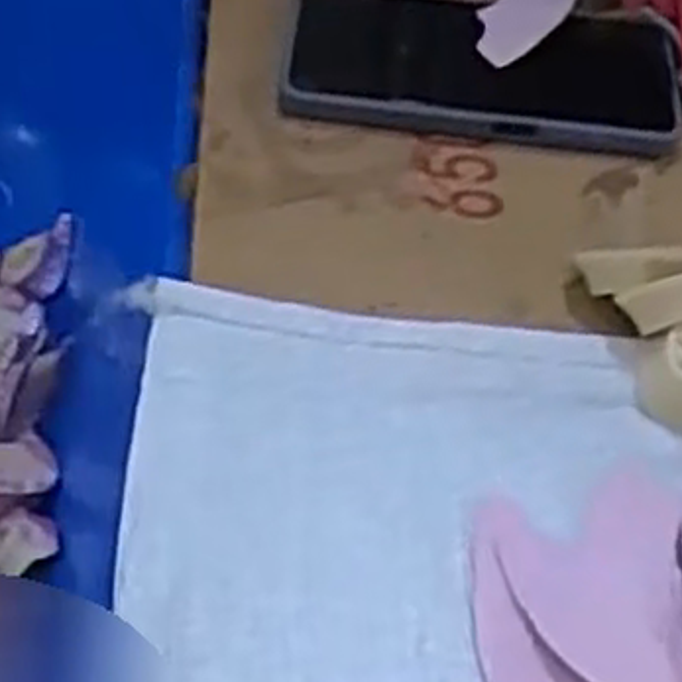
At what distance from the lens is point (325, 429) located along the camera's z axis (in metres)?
0.463

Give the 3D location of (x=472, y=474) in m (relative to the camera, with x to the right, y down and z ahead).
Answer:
(0.043, 0.043, 0.456)

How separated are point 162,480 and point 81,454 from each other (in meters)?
0.234

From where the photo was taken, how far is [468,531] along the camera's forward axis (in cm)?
43.8

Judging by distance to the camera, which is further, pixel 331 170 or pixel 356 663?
pixel 331 170

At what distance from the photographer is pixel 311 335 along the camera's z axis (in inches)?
18.89

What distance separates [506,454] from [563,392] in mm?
33

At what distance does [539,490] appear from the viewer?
0.449 m

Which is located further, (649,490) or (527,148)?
(527,148)

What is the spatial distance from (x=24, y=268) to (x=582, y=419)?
0.395 m

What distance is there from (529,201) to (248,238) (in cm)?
11.0

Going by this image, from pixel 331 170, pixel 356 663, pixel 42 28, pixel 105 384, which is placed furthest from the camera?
pixel 42 28

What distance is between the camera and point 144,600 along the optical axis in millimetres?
418

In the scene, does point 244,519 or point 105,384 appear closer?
point 244,519

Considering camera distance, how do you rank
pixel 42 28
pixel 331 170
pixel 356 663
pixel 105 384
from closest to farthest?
pixel 356 663, pixel 331 170, pixel 105 384, pixel 42 28

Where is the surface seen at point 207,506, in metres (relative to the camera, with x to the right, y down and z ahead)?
(-0.040, 0.050, 0.442)

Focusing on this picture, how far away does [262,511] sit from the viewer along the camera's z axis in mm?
443

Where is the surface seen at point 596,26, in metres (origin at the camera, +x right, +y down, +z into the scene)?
(0.111, -0.137, 0.595)

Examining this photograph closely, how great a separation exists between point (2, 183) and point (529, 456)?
0.511 meters

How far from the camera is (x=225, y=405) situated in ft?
1.515

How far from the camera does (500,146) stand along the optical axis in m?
0.551

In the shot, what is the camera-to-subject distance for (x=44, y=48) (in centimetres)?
87.0

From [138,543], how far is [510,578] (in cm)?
11.1
